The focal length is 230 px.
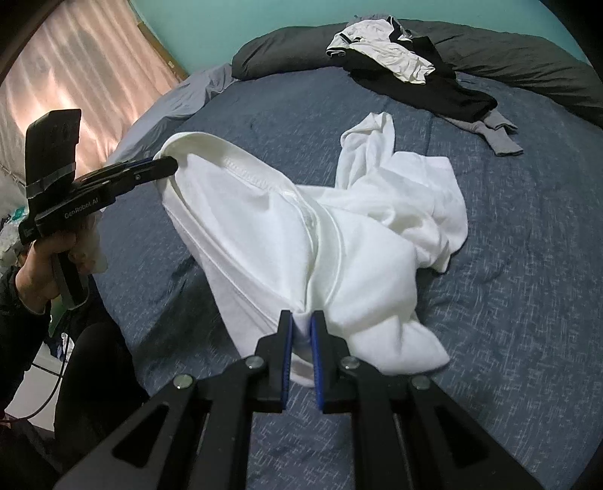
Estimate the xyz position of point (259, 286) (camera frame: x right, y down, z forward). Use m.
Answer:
(-0.027, 0.018, 0.148)

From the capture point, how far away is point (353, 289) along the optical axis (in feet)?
0.480

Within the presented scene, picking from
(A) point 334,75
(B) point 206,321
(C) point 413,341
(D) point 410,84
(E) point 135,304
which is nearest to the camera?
(C) point 413,341

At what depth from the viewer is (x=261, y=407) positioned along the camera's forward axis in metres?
0.066

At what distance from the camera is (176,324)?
0.945 feet

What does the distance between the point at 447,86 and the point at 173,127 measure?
1.095 metres

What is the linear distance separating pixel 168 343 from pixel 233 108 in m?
0.819

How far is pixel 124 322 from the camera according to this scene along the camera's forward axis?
328mm

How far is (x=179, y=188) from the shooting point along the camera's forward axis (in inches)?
6.88

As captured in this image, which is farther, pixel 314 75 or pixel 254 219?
pixel 314 75

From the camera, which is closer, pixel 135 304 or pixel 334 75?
pixel 135 304

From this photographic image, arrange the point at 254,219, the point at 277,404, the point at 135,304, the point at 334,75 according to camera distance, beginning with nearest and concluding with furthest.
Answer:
the point at 277,404, the point at 254,219, the point at 135,304, the point at 334,75

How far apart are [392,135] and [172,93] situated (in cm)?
149.1

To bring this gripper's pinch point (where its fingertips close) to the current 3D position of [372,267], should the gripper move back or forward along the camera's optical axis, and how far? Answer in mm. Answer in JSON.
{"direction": "forward", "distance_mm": 24}

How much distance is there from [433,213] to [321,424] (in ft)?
0.794

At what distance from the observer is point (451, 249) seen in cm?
21.8

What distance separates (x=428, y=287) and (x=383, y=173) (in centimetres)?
13.7

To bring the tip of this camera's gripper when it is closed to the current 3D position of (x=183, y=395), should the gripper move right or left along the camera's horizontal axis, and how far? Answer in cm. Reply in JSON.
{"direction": "left", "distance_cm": 3.9}

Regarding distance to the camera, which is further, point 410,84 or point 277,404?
point 410,84

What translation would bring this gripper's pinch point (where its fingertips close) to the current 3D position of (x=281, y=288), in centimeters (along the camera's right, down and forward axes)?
(-1.3, -1.8, 1.4)

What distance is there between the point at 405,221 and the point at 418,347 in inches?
4.52

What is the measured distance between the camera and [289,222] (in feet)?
0.565

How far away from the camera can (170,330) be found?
28.6cm

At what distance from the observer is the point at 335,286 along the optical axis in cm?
14.7

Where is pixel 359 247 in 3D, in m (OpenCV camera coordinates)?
(0.043, -0.009, 0.165)

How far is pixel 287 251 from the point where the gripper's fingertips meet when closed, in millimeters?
52

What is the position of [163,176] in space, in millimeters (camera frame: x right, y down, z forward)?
(-121, -73, 169)
